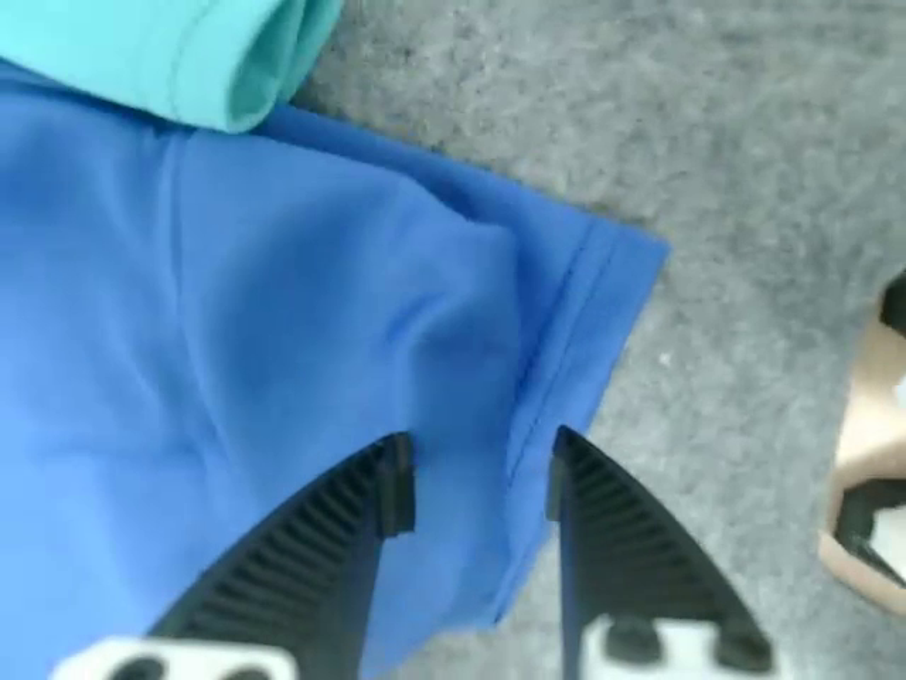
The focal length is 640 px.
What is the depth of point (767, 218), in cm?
13.7
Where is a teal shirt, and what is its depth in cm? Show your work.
Location: (193, 63)
Opposite edges: (23, 65), (312, 65)
Size in pixels = 312 - 23 = 289 px
True size ≈ 5.2 cm
Distance from the camera = focal length · true size / size in pixels = 640 · 5.2 / 289 = 11.5 cm
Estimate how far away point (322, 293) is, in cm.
12.9
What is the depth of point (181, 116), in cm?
11.3
